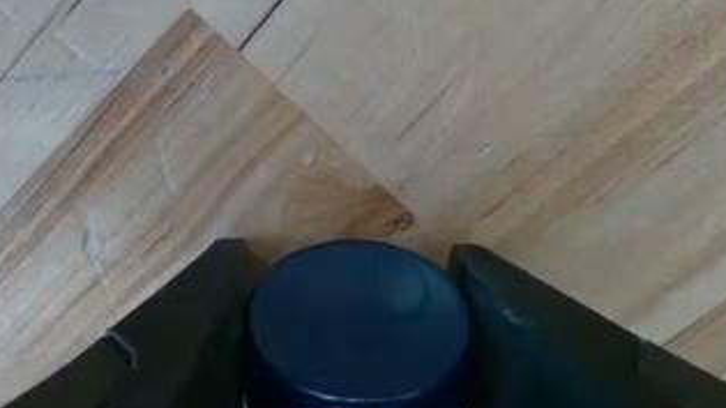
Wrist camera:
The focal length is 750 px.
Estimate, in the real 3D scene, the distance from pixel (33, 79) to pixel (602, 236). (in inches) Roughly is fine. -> 3 inches.
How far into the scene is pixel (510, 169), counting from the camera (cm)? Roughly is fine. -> 10 centimetres.
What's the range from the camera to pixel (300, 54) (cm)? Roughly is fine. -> 9 centimetres.
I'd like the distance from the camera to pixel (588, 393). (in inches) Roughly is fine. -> 3 inches.
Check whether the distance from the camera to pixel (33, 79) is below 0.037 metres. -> No.
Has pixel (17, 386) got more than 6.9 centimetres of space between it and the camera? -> Yes.
